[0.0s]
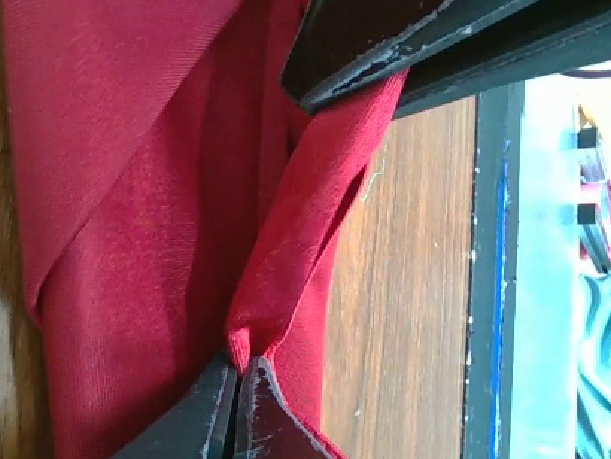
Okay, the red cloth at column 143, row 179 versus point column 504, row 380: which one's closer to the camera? red cloth at column 143, row 179
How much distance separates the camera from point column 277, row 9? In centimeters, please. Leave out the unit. 15.3
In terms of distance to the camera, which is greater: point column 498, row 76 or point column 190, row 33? point column 190, row 33
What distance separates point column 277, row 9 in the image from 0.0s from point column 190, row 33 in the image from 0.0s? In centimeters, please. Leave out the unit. 3.1
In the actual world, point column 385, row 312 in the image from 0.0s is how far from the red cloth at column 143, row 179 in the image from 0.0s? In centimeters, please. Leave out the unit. 15.5
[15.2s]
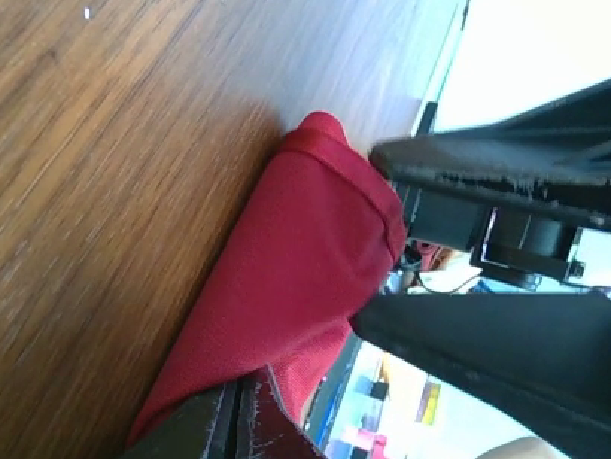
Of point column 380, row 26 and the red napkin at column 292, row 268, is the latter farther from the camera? no
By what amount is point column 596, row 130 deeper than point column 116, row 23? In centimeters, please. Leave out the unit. 6.0
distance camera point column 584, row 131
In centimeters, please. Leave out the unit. 13.7
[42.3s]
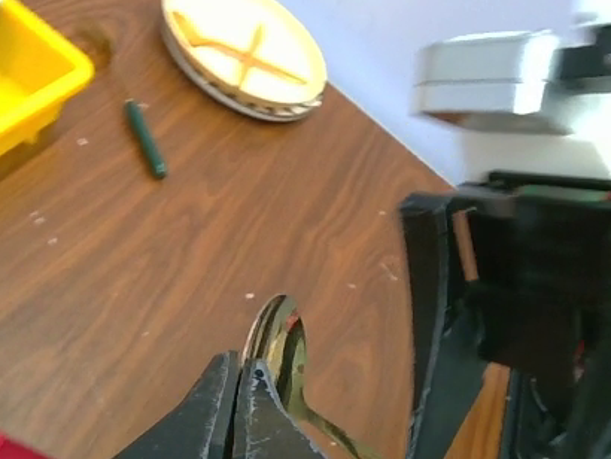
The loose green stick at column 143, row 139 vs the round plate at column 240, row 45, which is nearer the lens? loose green stick
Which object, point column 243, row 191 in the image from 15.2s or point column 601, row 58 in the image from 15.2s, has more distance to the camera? point column 601, row 58 in the image from 15.2s
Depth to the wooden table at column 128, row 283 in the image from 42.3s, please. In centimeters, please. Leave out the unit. 43.8
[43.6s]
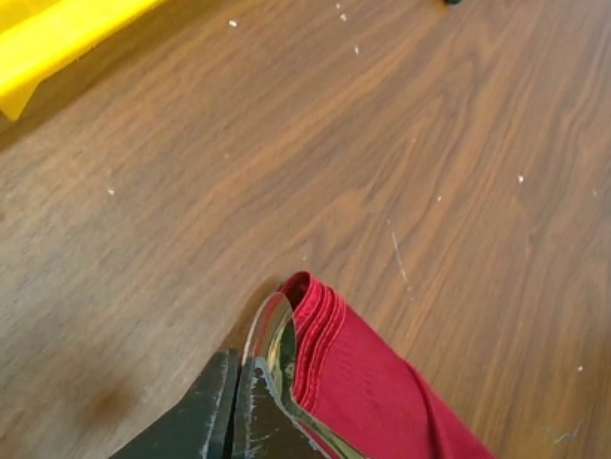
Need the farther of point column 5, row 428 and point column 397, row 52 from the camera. point column 397, row 52
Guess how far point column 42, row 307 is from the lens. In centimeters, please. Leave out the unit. 18.6
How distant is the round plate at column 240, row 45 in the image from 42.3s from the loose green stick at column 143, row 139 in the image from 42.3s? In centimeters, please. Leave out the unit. 21.3
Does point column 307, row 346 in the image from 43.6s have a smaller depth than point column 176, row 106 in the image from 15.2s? no
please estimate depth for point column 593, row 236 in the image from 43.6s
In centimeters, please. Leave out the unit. 48.4
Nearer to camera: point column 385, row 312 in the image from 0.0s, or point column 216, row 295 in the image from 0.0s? point column 216, row 295 in the image from 0.0s
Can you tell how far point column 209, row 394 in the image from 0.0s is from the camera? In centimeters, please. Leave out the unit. 11.0
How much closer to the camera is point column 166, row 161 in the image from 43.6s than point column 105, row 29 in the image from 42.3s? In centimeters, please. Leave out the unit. 35.7
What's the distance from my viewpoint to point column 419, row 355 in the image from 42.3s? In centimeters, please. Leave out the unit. 23.9
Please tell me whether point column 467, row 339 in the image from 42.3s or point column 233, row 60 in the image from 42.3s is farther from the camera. point column 233, row 60 in the image from 42.3s
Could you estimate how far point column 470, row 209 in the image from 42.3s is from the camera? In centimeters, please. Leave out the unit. 23.6
